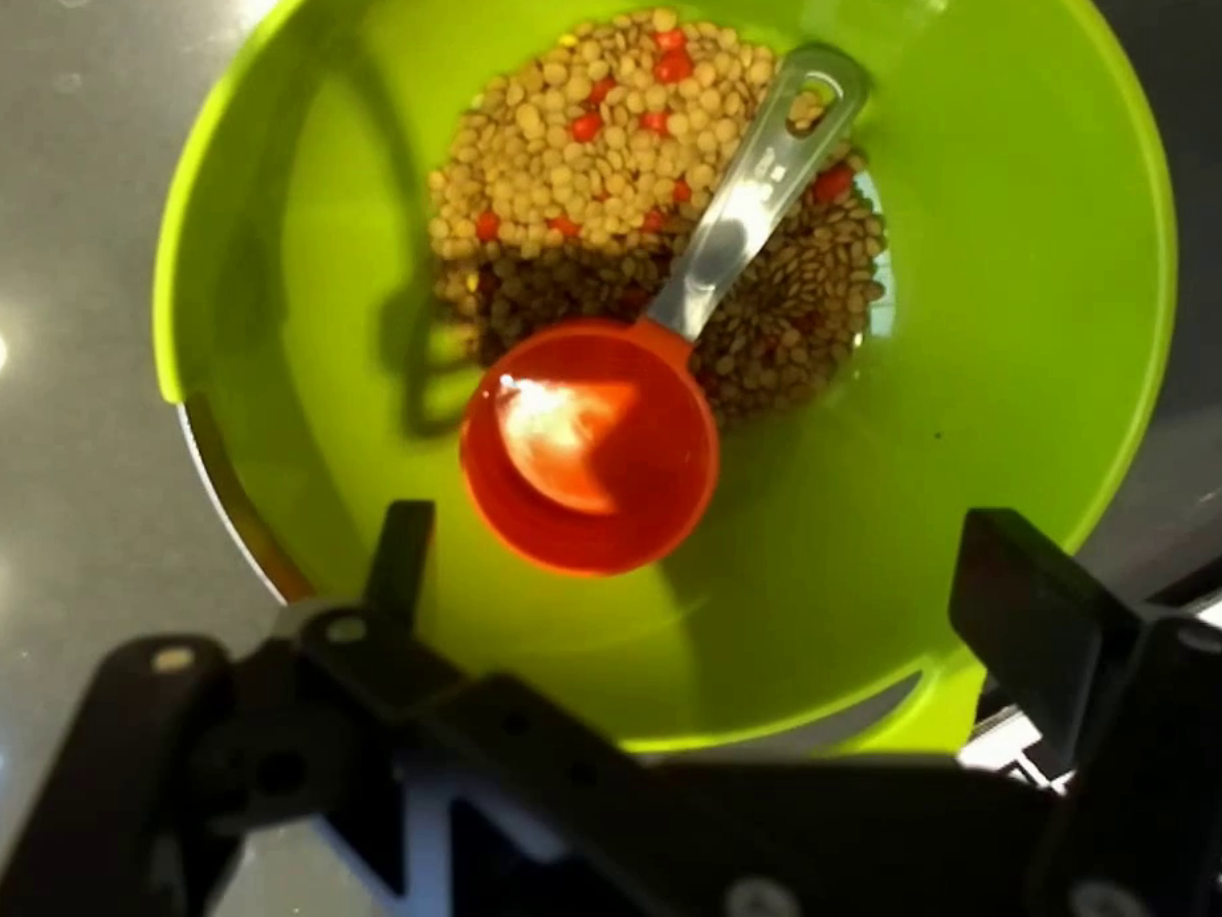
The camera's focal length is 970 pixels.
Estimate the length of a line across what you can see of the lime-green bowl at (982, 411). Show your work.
True span: about 18.4 cm
Edge pixels: (158, 355), (1164, 355)
Span in the image = 1164 - 158 = 1006 px
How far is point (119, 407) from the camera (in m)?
0.29
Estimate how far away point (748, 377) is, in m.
0.26
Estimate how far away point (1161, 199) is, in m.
0.16
